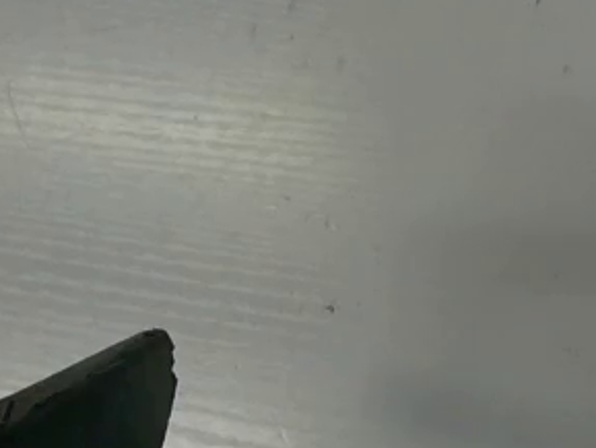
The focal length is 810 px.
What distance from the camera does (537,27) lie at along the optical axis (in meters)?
0.219

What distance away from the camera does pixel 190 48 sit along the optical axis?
0.808 ft

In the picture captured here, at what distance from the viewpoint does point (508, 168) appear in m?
0.220

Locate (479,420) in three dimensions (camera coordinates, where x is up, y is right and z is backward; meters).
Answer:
(-0.054, 0.050, -0.219)

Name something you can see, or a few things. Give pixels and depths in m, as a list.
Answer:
- plain table (415, 9): 0.229 m

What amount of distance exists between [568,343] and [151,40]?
0.489ft

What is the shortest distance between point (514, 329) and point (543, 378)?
16 millimetres

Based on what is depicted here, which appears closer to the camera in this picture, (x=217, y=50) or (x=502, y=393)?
(x=502, y=393)

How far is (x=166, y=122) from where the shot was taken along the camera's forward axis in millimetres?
247

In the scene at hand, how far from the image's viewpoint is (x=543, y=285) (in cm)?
21.6

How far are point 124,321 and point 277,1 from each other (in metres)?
0.103

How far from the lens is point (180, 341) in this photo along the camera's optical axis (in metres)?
0.243

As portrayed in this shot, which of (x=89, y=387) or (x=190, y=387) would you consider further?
(x=190, y=387)

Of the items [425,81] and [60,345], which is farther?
[60,345]

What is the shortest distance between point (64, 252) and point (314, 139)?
0.082 m

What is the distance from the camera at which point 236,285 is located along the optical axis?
0.786 ft

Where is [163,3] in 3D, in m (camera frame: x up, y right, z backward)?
(0.065, -0.038, -0.249)

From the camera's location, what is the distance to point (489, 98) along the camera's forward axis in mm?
222
